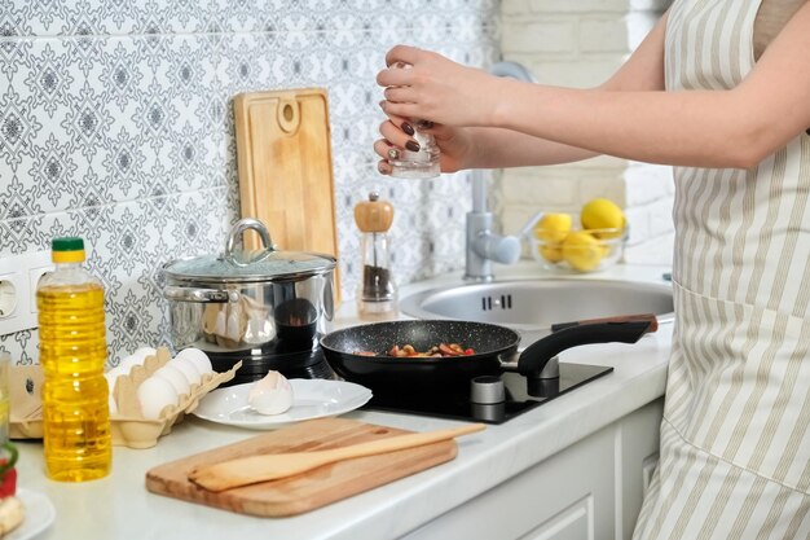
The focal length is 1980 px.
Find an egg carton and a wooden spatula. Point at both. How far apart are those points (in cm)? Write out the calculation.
Egg carton: at (124, 404), depth ≈ 226.0 cm
Wooden spatula: at (308, 460), depth ≈ 208.6 cm
Offset across the image ≈ 22.4 cm
Depth offset = 226.0 - 208.6 = 17.4 cm
Total distance = √(offset across the image² + depth offset²) = √(22.4² + 17.4²) = 28.4 cm
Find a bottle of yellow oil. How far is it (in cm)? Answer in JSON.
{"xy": [73, 367], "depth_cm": 212.0}
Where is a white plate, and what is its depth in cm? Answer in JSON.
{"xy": [299, 411], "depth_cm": 233.0}
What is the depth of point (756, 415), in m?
2.352
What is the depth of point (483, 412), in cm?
233.3
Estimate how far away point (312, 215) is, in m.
2.943
